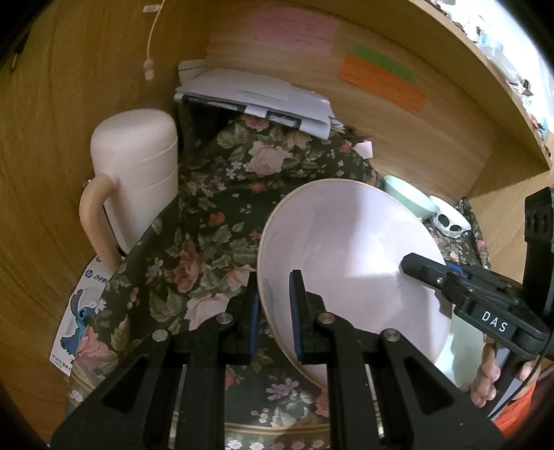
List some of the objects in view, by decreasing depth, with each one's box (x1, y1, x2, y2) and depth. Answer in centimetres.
light green bowl: [384, 176, 438, 220], 42.7 cm
white panda bowl: [429, 196, 471, 238], 36.3 cm
orange sticky note: [339, 54, 427, 115], 31.5 cm
green sticky note: [354, 45, 417, 82], 28.6 cm
stack of papers: [175, 69, 343, 139], 25.1 cm
white pitcher: [79, 109, 178, 272], 12.3 cm

